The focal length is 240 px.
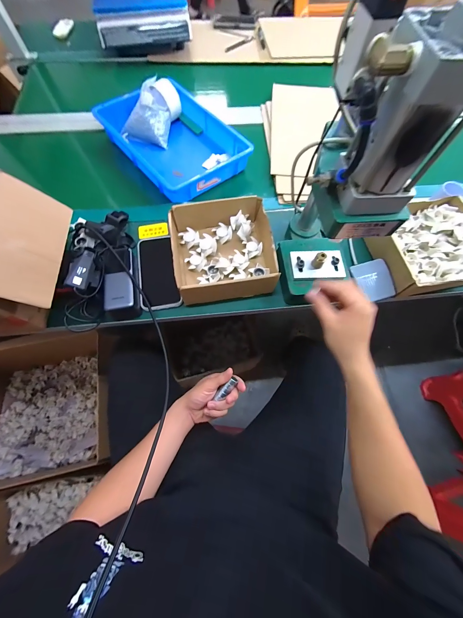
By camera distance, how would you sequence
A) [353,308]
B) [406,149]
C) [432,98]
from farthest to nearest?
[353,308], [406,149], [432,98]

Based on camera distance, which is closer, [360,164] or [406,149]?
[406,149]

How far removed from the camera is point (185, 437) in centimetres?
47.3

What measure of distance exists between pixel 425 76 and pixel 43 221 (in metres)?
0.51

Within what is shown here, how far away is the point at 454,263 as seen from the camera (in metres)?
0.47

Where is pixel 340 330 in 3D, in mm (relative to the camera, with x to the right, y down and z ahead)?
(168, 33, 370)

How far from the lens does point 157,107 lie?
605mm

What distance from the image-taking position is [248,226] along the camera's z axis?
20.57 inches

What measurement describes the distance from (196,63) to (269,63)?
0.26 meters

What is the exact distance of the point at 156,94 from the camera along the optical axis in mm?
606

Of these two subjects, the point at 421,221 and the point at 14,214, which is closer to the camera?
the point at 14,214

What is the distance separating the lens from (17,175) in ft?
2.79

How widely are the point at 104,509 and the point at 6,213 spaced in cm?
46.5

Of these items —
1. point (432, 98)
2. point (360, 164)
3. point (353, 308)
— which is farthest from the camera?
point (353, 308)

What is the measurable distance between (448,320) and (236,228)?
132.7 cm

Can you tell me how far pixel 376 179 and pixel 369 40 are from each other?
0.11 metres

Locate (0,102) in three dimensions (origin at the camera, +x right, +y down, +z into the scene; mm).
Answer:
(-1457, -1303, 1517)

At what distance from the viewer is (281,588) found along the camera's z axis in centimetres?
24.3

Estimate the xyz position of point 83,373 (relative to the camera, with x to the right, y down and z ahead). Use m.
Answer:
(-0.616, 0.269, 0.997)

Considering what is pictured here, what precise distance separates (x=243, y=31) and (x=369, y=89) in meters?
1.08

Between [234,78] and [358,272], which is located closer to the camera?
[358,272]

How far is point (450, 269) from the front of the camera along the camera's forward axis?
46.9 centimetres

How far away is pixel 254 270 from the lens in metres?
0.50
